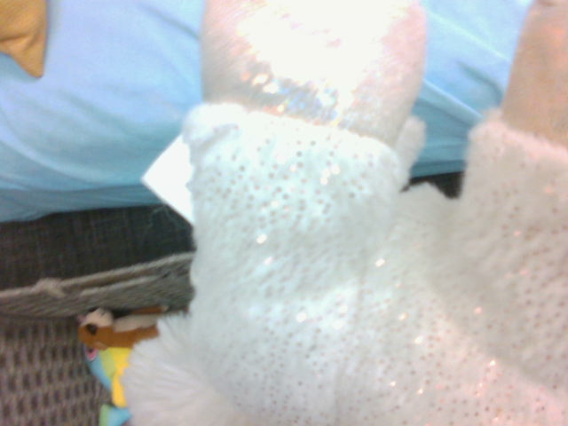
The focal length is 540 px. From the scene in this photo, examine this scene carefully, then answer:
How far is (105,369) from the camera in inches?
28.78

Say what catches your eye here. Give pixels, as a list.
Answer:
- basket wall (81, 294)
